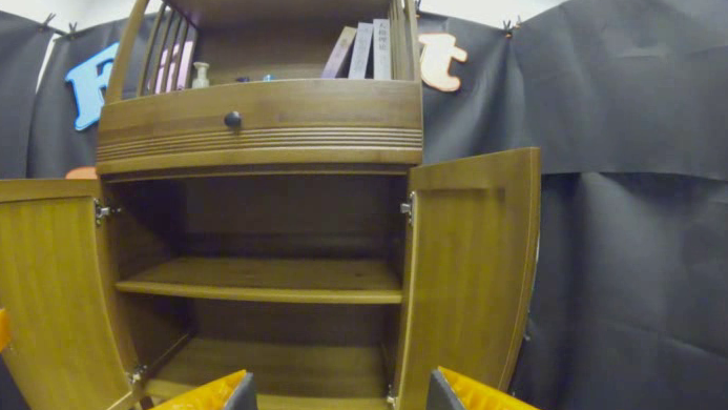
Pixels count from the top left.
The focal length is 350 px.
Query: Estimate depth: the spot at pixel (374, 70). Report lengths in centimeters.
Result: 71.6cm
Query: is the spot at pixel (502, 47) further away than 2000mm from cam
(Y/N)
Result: N
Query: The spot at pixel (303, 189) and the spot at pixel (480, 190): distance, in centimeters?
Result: 60.2cm
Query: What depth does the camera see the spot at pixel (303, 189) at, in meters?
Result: 0.843m
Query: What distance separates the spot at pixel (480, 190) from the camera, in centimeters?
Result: 30.3cm
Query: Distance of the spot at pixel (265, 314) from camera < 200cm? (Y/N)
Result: Y
